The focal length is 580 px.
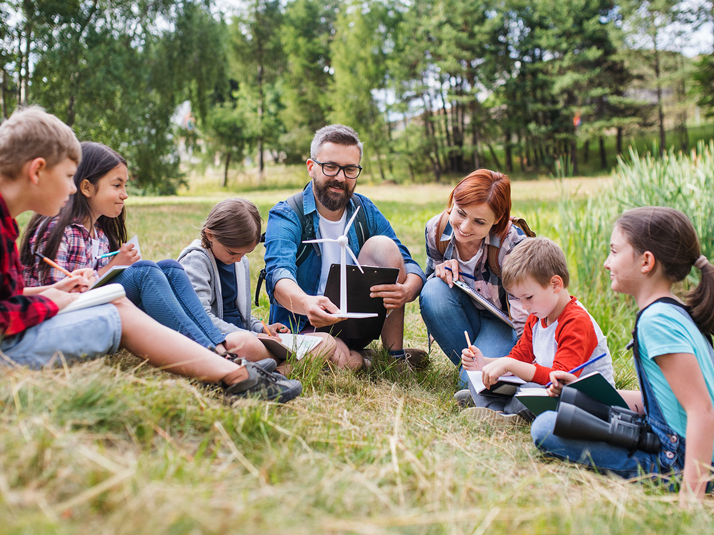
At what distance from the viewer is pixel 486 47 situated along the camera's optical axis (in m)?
31.9

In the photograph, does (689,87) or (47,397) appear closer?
(47,397)

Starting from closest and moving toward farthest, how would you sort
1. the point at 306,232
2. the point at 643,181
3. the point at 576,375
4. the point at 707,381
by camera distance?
1. the point at 707,381
2. the point at 576,375
3. the point at 306,232
4. the point at 643,181

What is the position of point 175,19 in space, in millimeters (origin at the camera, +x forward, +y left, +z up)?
(16495, 5248, 7147)

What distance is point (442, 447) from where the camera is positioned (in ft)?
6.91

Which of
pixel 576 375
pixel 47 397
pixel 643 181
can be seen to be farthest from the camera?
pixel 643 181

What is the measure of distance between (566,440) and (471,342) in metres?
1.08

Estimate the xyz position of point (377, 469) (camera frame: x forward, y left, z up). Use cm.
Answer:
(174, -6, -61)

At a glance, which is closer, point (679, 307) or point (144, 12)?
point (679, 307)

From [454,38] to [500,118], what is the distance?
202 inches

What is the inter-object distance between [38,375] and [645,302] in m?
2.15

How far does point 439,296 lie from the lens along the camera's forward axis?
314 centimetres

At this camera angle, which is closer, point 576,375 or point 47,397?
point 47,397

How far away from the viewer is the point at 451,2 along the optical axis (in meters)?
32.1

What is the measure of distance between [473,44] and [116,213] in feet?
104

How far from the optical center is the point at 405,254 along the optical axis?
141 inches

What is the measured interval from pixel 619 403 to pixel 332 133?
1983 millimetres

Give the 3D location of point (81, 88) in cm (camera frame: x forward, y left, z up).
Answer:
(1429, 692, 451)

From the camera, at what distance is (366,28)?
31923mm

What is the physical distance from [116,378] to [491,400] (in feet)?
5.52

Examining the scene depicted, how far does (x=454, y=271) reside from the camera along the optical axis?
317 centimetres

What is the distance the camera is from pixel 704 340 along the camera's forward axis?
7.05 feet

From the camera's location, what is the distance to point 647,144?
3004 cm
